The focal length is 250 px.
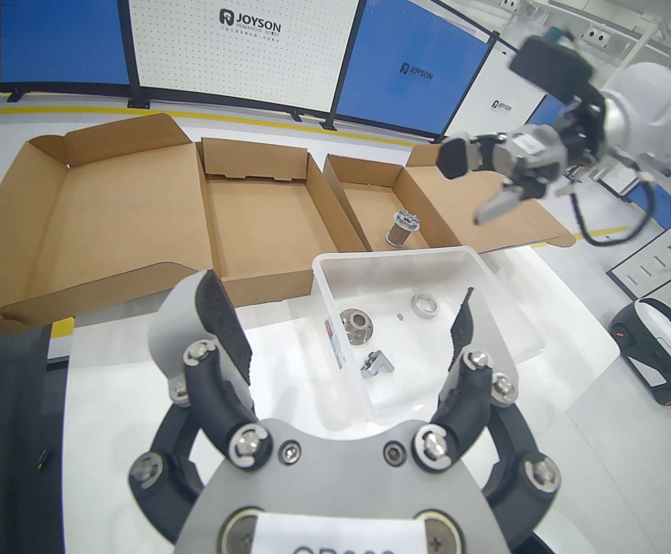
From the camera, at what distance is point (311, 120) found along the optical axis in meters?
1.882

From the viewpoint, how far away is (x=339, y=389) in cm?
32.0

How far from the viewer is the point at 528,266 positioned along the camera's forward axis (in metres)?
0.618

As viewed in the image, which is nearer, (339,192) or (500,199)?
(500,199)

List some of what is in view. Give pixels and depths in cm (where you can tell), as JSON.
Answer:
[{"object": "ring", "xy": [424, 304]}, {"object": "flanged metal hub", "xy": [358, 326], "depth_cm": 37.4}, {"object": "small bracket", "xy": [377, 363], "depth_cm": 34.8}]

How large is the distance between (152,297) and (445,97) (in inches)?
104.73

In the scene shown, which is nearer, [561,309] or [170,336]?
[170,336]

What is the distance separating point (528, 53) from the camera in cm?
19.6

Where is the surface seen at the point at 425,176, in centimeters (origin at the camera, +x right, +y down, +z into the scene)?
(23.8, -25.4, 61.4)

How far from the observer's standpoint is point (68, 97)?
1430mm

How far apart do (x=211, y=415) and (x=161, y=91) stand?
2.248 meters

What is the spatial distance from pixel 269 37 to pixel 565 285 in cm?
198.3

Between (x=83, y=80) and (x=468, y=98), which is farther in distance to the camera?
(x=468, y=98)

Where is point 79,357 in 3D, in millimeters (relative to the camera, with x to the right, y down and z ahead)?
(-285, 90, 268)

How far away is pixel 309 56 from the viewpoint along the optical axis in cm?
159.1

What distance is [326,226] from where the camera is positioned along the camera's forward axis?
49.7 centimetres

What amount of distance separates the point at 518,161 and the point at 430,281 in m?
0.262

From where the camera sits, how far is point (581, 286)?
1495 mm
